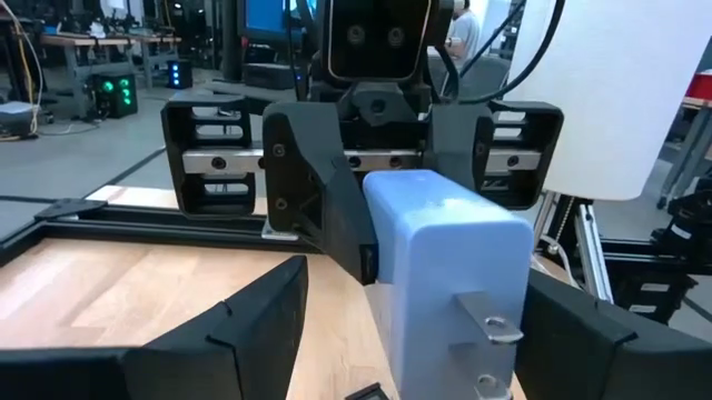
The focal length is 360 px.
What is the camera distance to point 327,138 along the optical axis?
0.140 m

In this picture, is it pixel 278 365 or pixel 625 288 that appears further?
pixel 625 288

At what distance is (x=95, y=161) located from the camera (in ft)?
9.234

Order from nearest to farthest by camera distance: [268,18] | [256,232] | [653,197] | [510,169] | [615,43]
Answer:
[510,169]
[615,43]
[256,232]
[268,18]
[653,197]

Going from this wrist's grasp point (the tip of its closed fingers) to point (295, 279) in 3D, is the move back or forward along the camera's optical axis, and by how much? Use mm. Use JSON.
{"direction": "back", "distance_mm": 20}

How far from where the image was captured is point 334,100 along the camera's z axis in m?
0.176

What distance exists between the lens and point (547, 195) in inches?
16.29

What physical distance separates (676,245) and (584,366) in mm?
704

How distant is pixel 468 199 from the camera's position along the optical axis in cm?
8.6

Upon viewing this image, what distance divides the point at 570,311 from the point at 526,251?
1.4cm

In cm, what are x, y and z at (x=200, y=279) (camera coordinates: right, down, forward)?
(-18.7, 9.0, 42.6)

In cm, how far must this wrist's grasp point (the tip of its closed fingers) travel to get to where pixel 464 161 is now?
5.9

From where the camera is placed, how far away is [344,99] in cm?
17.2

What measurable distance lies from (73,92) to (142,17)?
1733 mm

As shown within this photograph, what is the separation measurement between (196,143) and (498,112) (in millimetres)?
143

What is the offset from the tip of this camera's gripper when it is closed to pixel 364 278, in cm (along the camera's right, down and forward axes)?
(-0.9, 0.2, -0.7)

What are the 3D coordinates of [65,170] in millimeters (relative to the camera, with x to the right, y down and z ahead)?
(-2145, -244, 2602)

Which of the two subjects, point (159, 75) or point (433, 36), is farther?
point (159, 75)

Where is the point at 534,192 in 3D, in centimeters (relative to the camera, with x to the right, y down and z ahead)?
(9.2, -0.6, 18.9)

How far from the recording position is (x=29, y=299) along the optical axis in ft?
1.196

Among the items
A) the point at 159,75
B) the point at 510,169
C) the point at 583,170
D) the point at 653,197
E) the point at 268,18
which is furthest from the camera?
the point at 159,75

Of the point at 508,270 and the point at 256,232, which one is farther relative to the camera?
the point at 256,232

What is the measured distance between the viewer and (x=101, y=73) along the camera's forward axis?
384.0 cm

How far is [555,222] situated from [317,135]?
483mm

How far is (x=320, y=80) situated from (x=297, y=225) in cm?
7.5

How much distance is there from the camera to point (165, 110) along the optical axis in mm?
149

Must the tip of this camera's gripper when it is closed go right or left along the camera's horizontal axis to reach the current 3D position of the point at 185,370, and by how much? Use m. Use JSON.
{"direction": "left", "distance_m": 0.033}
